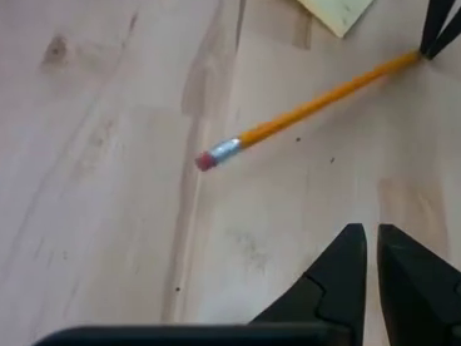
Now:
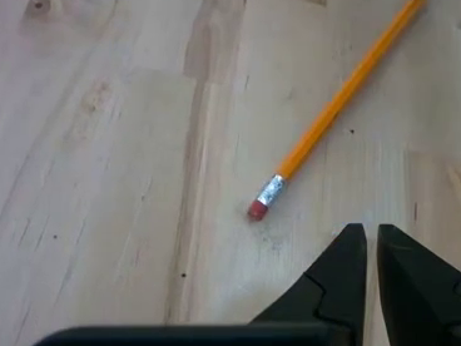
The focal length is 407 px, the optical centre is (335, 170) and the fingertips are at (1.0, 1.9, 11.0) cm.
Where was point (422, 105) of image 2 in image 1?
[397, 138]
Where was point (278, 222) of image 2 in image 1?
[264, 243]
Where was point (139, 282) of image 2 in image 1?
[138, 296]
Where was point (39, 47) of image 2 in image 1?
[55, 88]
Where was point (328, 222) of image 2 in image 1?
[308, 245]
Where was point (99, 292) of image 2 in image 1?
[102, 305]
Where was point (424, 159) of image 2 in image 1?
[395, 187]
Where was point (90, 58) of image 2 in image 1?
[100, 97]
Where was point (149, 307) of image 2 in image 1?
[147, 317]
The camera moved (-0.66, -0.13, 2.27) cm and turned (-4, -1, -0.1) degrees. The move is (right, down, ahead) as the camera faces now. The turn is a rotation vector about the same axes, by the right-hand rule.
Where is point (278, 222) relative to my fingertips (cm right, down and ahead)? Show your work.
Match in image 1: (264, 243)
Lens distortion: small
Corrected for the turn = (264, 243) rotated by (4, 1, 0.1) degrees = (272, 214)
Shift in y = 214 − 222 = -8 px, too small to triangulate
Depth by eye ≈ 17.1 cm
Right of the camera = (x − centre x) × depth ÷ focal length = (278 − 335) × 17.1 ÷ 407 = -2.4 cm
Down from the camera = (y − centre y) × depth ÷ focal length = (222 − 170) × 17.1 ÷ 407 = 2.2 cm
From the fingertips = (right, down, depth) − fingertips = (-2.4, 2.2, 17.1) − (1.0, 1.9, 11.0) = (-3.4, 0.3, 6.1) cm
Between the fingers? no
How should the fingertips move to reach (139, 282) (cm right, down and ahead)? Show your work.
Match in image 1: (138, 296)
Lens distortion: small
Corrected for the turn = (138, 296) rotated by (4, 1, 0.1) degrees = (150, 264)
Shift in y = 264 − 282 = -18 px
Pixels from centre = 264 − 170 = 94 px
Depth = (focal length × move down − pixels from centre × move ahead) ÷ shift = (407 × (-0.13) − 94 × 2.27) ÷ (-18) = (-52.91 − 213.38) ÷ (-18) = -266.29 ÷ (-18) = 14.8 cm
Right of the camera = (x − centre x) × depth ÷ focal length = (139 − 335) × 14.8 ÷ 407 = -7.1 cm
Down from the camera = (y − centre y) × depth ÷ focal length = (282 − 170) × 14.8 ÷ 407 = 4.1 cm
From the fingertips = (right, down, depth) − fingertips = (-7.1, 4.1, 14.8) − (1.0, 1.9, 11.0) = (-8.1, 2.2, 3.8) cm
Between the fingers? no
